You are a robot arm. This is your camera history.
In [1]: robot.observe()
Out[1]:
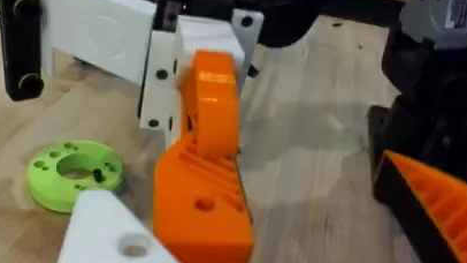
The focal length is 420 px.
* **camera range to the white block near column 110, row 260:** 121 millimetres
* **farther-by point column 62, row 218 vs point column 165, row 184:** 178 millimetres
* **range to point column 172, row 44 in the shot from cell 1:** 259 millimetres
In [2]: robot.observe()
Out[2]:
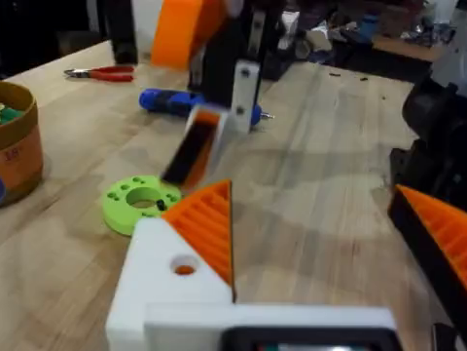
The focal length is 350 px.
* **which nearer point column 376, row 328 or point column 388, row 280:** point column 376, row 328
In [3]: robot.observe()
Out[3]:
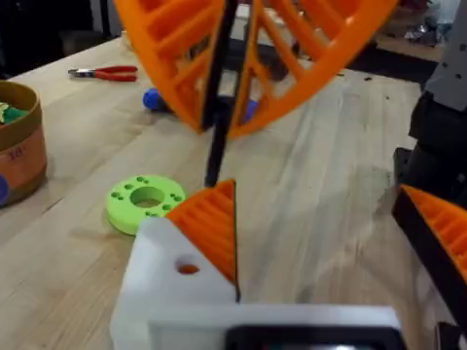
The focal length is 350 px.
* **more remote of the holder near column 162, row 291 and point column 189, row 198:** point column 189, row 198
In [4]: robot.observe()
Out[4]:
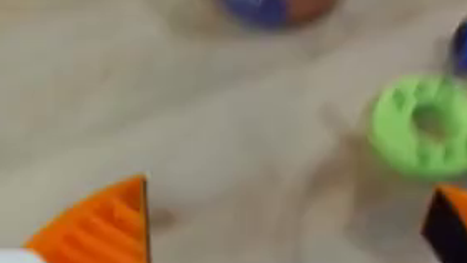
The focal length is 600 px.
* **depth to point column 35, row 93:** 495 millimetres
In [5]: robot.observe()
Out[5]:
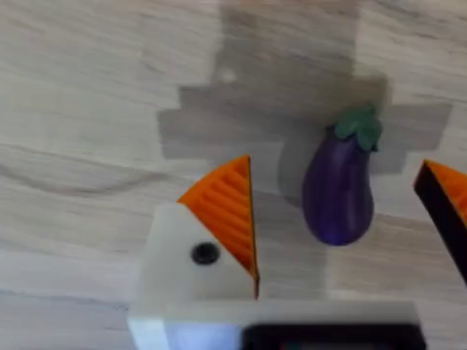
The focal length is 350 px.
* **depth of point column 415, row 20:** 193 millimetres
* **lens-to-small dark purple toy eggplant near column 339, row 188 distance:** 195 millimetres
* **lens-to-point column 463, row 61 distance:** 205 millimetres
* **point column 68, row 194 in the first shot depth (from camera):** 348 millimetres
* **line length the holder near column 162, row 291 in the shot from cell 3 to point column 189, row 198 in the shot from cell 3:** 47 millimetres
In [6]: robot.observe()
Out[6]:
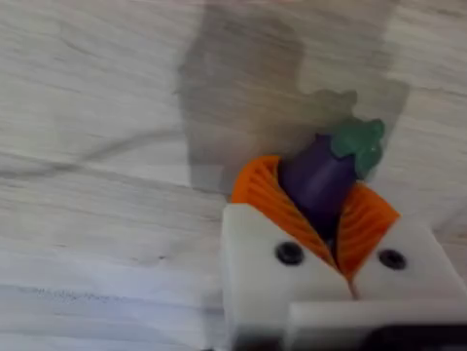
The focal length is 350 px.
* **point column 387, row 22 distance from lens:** 148 millimetres
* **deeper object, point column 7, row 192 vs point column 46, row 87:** point column 7, row 192
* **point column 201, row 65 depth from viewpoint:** 150 millimetres
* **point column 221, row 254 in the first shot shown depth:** 154 millimetres
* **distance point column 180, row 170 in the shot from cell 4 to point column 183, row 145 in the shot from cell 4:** 23 millimetres
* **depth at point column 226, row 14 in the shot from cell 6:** 139 millimetres
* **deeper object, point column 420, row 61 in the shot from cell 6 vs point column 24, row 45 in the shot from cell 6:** point column 420, row 61 in the shot from cell 6
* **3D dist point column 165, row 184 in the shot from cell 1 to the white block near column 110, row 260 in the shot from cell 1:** 54 millimetres
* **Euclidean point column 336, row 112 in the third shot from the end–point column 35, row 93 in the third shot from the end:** 251 millimetres
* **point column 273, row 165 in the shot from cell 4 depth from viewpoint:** 489 millimetres
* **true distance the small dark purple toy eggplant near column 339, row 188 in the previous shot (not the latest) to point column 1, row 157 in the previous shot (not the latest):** 201 millimetres
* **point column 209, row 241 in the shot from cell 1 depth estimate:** 151 millimetres
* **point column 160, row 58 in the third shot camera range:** 118 millimetres
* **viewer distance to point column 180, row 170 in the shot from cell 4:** 476 millimetres
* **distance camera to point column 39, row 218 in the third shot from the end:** 439 millimetres
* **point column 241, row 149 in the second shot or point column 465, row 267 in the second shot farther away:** point column 241, row 149 in the second shot
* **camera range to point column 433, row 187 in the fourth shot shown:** 500 millimetres
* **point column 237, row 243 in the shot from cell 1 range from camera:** 154 millimetres
